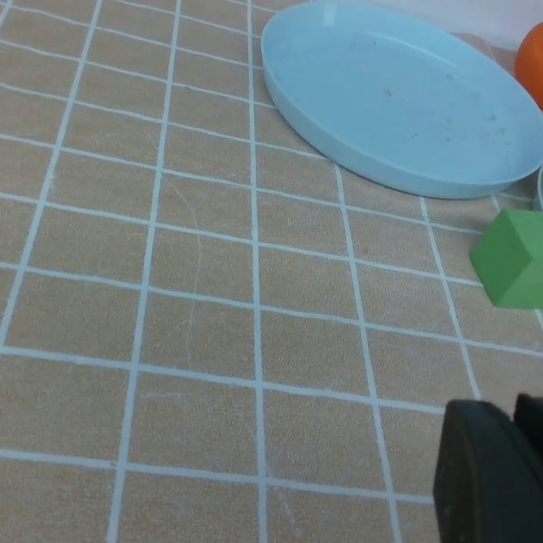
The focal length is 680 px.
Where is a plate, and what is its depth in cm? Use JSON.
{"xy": [389, 93], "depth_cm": 43.7}
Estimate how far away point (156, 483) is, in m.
0.222
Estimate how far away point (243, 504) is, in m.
0.226
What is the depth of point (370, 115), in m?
0.412
